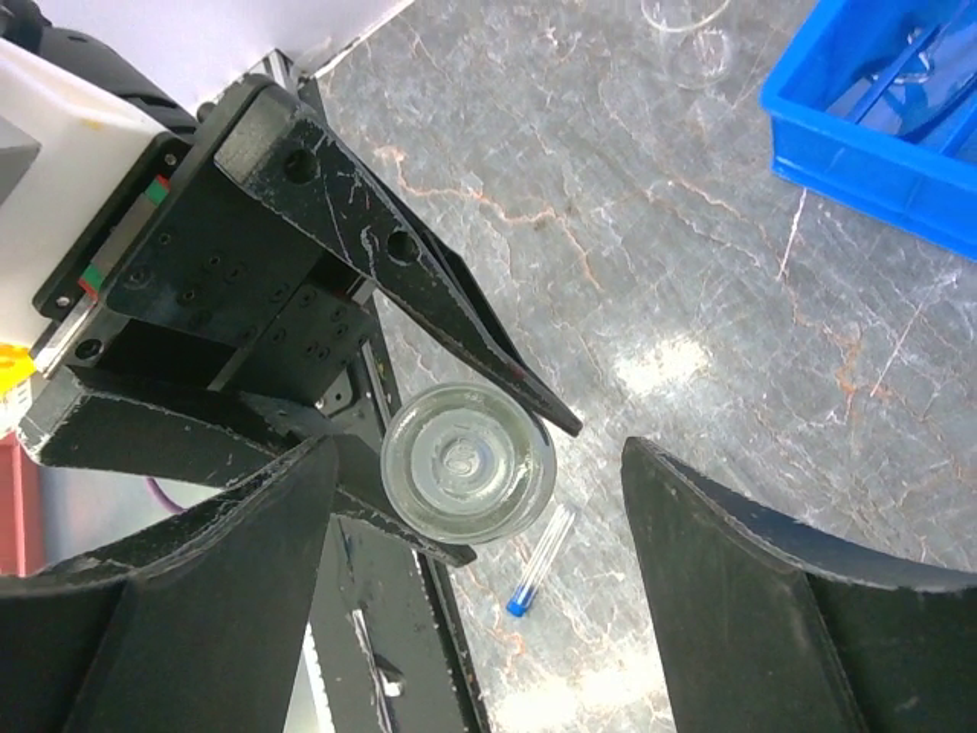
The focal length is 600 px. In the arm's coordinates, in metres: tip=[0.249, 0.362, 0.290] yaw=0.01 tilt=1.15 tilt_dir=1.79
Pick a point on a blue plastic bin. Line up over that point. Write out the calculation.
Blue plastic bin: at (918, 190)
Spot straight below the gripper: (477, 451)
Gap right in the image ≈ 0.155 m
Gap up in the image ≈ 0.147 m
Image right, in the arm's axes = (cos(yaw), sin(yaw)) = (cos(0.01), sin(0.01)) = (1.000, 0.010)
Image up, in the arm's axes = (-sin(yaw), cos(yaw)) = (-0.010, 1.000)
Move = gap right · image right + gap up · image up = 0.155 · (1.000, 0.010) + 0.147 · (-0.010, 1.000) = (0.154, 0.149) m
Target = tip + move = (0.249, 0.362) + (0.154, 0.149) = (0.403, 0.511) m
Distance to move = √(0.154² + 0.149²) = 0.214 m
Already lined up (within 0.02 m)? 0.214 ≥ 0.02, so no
